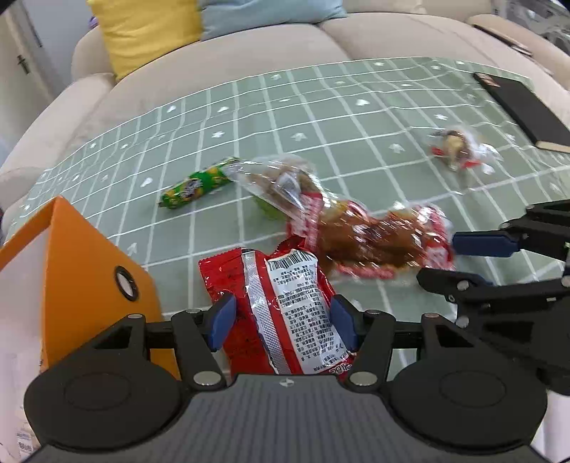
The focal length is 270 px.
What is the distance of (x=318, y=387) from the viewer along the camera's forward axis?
0.059m

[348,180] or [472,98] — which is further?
[472,98]

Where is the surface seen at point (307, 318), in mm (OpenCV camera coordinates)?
(10, 39, 124)

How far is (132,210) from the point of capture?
0.265 meters

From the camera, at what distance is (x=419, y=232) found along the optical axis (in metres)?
0.175

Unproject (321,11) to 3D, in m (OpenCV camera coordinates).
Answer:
(0.101, -0.649, 0.550)

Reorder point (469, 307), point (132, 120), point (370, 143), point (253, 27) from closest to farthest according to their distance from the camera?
point (469, 307), point (370, 143), point (132, 120), point (253, 27)

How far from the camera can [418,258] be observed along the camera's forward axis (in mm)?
170

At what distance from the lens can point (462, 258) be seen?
0.172m

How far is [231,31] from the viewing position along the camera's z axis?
0.594m

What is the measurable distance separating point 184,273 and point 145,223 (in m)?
0.086

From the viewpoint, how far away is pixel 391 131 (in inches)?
10.28

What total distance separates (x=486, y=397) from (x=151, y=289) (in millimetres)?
218

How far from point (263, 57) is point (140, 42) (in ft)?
1.800

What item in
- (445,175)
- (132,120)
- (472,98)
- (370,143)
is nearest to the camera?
(445,175)

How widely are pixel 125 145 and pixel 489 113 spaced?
55.8cm

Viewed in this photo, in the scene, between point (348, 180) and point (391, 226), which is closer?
point (391, 226)

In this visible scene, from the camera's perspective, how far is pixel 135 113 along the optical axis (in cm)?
41.7

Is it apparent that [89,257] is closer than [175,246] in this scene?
Yes

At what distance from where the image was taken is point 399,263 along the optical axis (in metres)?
0.173

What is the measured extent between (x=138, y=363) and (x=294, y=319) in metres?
0.078

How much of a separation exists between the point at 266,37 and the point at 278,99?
1.134 ft

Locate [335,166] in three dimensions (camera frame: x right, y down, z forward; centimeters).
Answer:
(4.7, -6.8, 24.5)
